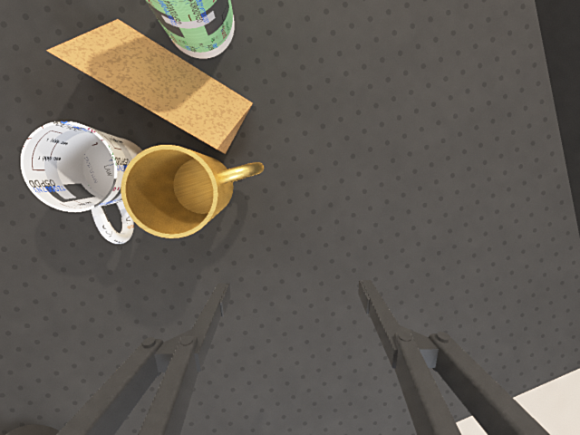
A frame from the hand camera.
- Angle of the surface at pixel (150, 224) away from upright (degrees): 1
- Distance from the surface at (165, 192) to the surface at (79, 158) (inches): 3.7
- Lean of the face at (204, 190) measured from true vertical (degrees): 90
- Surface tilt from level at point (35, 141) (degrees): 87
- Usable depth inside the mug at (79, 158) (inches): 2.7
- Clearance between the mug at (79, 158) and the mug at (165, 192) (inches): 0.8
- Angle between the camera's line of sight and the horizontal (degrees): 80
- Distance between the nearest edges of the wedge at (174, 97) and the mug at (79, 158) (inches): 1.4
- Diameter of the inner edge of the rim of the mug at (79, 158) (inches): 2.7
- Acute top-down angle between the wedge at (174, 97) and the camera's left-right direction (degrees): 30
